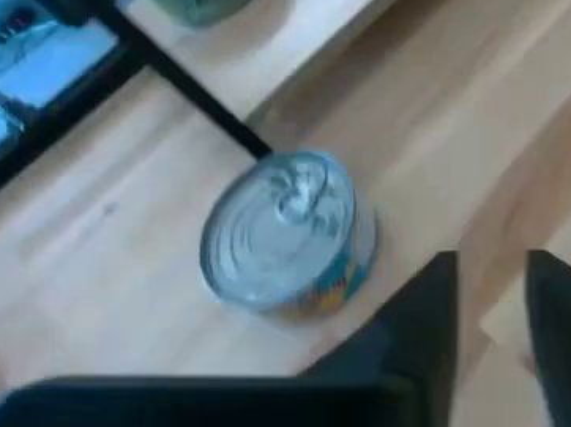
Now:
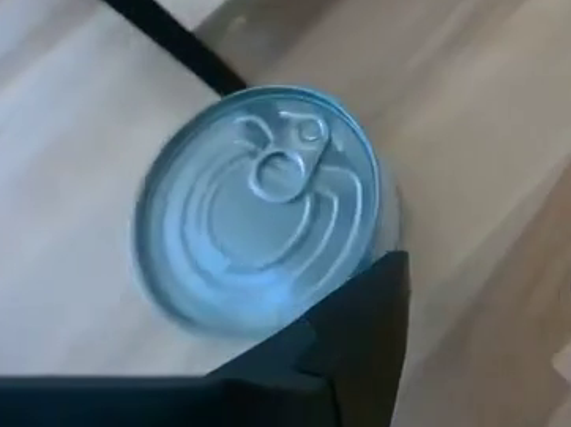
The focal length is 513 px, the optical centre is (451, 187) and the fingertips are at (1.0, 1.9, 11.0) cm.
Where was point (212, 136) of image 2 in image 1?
[251, 186]
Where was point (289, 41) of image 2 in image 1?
[313, 125]
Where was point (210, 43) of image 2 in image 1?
[255, 130]
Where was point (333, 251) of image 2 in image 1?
[324, 251]
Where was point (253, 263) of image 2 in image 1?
[275, 264]
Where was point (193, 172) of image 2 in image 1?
[238, 210]
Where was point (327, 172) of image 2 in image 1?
[323, 201]
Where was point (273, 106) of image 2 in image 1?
[291, 163]
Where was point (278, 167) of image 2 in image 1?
[293, 201]
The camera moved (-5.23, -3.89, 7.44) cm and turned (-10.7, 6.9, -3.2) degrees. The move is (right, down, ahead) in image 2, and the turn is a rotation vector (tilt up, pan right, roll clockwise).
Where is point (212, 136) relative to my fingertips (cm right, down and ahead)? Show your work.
In image 1: (251, 186)
Lens distortion: small
Without the rotation = (251, 186) rotated by (10.7, -6.9, 3.2) degrees = (174, 72)
Parallax in y = 72 - 136 = -64 px
Pixels from centre = 72 - 187 = -115 px
Depth = (focal length * move down - pixels from centre * move ahead) / parallax = (513 * (-3.89) - (-115) * 7.44) / (-64) = (-1995.57 - (-855.6)) / (-64) = -1139.97 / (-64) = 17.8 cm
Right of the camera = (x - centre x) * depth / focal length = (212 - 451) * 17.8 / 513 = -8.3 cm
Down from the camera = (y - centre y) * depth / focal length = (136 - 187) * 17.8 / 513 = -1.8 cm
From the fingertips = (right, down, depth) - fingertips = (-8.3, -1.8, 17.8) - (1.0, 1.9, 11.0) = (-9.3, -3.7, 6.8) cm
Between the fingers? no
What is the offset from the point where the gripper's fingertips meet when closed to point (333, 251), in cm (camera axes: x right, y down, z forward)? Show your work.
In image 1: (324, 251)
Lens distortion: small
Without the rotation = (324, 251) rotated by (10.7, -6.9, 3.2) degrees = (256, 146)
Parallax in y = 146 - 251 = -105 px
Pixels from centre = 146 - 187 = -41 px
Depth = (focal length * move down - pixels from centre * move ahead) / parallax = (513 * (-3.89) - (-41) * 7.44) / (-105) = (-1995.57 - (-305.04)) / (-105) = -1690.53 / (-105) = 16.1 cm
Right of the camera = (x - centre x) * depth / focal length = (333 - 451) * 16.1 / 513 = -3.7 cm
Down from the camera = (y - centre y) * depth / focal length = (251 - 187) * 16.1 / 513 = 2.0 cm
From the fingertips = (right, down, depth) - fingertips = (-3.7, 2.0, 16.1) - (1.0, 1.9, 11.0) = (-4.7, 0.1, 5.1) cm
Between the fingers? no
